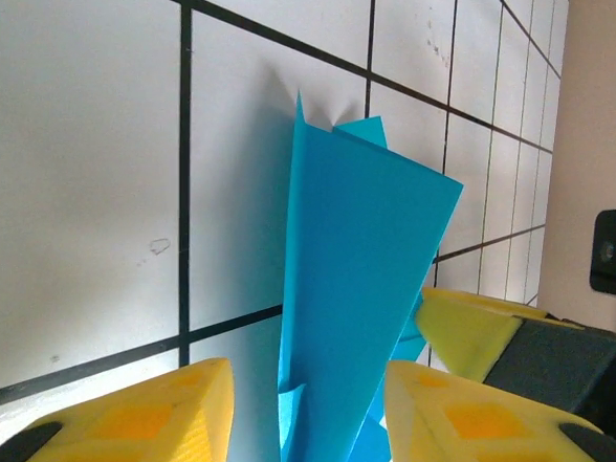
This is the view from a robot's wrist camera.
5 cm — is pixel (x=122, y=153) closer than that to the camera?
No
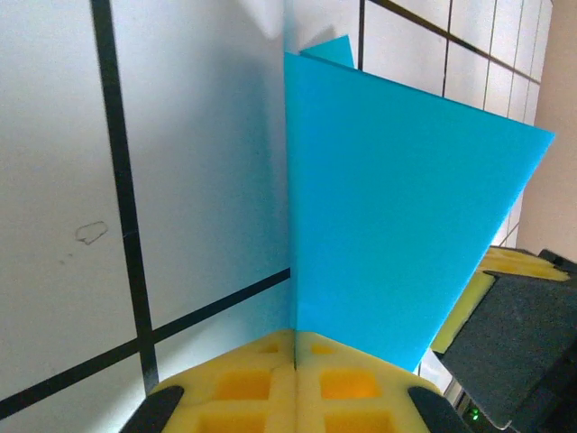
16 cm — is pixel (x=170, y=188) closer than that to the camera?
Yes
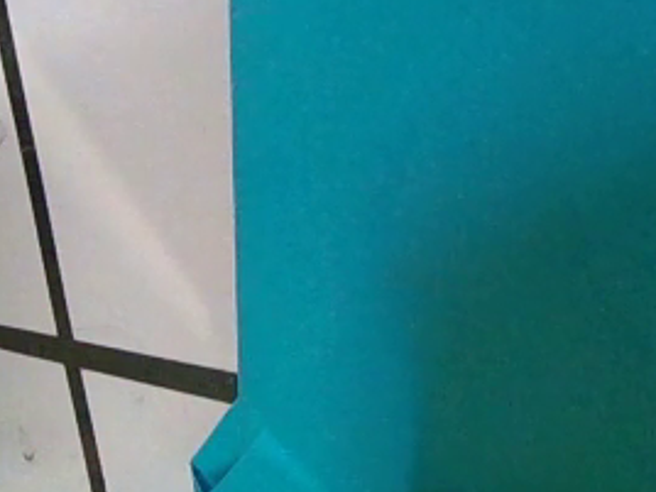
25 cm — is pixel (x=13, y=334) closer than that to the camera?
Yes
